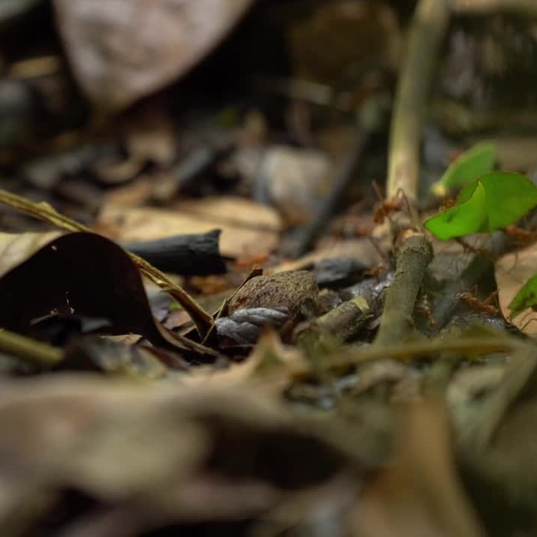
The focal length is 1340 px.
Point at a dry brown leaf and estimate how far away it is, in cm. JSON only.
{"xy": [200, 218], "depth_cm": 25.5}
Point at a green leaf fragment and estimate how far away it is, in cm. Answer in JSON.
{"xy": [487, 206], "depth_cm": 17.1}
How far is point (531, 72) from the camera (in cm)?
28.3
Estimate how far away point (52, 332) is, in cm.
15.8
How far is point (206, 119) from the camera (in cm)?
30.9
